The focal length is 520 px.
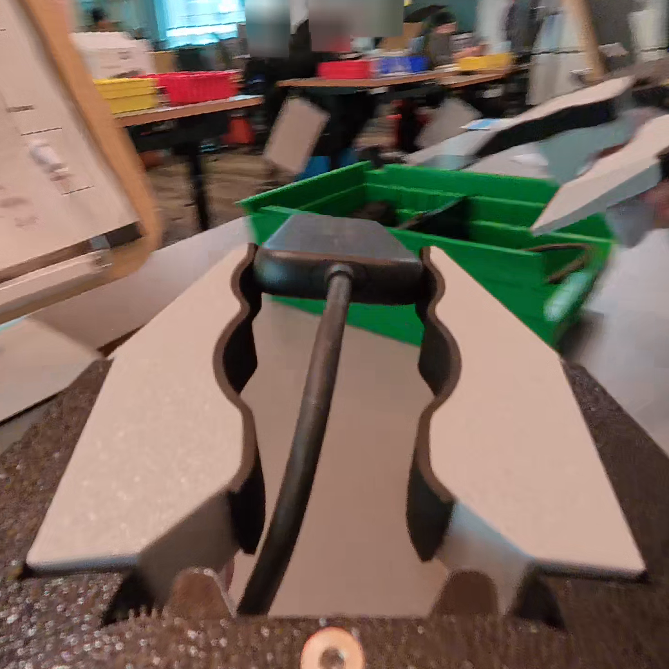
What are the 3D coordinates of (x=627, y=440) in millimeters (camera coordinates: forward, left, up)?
(80, -45, -16)

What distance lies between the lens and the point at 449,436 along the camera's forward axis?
0.263ft

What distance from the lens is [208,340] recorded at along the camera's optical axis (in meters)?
0.099

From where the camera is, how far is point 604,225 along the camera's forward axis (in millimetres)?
482

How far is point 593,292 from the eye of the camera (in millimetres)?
474

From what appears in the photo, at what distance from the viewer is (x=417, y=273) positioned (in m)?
0.119

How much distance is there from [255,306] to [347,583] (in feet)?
0.582

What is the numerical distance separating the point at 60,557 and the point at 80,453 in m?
0.016

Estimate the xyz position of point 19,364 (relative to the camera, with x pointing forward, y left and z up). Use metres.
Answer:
(0.435, 0.261, -0.023)

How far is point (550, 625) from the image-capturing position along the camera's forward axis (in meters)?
0.062

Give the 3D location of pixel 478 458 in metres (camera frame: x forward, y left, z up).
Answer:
(0.077, -0.021, -0.018)

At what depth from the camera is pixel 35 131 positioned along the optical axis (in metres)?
0.352

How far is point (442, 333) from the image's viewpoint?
4.00 inches

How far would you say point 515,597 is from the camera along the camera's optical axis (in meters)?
0.067
